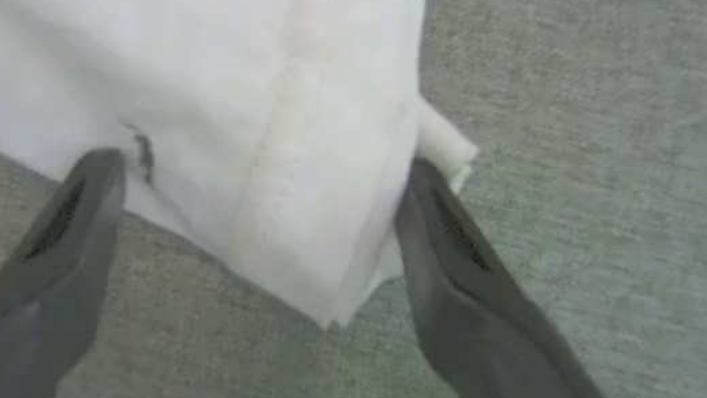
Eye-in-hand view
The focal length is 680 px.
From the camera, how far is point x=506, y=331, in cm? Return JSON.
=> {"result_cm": 7.9}
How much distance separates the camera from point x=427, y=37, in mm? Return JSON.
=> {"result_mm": 108}
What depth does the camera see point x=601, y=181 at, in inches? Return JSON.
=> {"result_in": 4.5}
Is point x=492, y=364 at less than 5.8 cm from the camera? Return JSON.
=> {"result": false}
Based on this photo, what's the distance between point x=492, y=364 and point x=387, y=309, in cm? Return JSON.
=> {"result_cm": 3.6}
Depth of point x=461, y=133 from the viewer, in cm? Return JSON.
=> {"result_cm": 11.0}
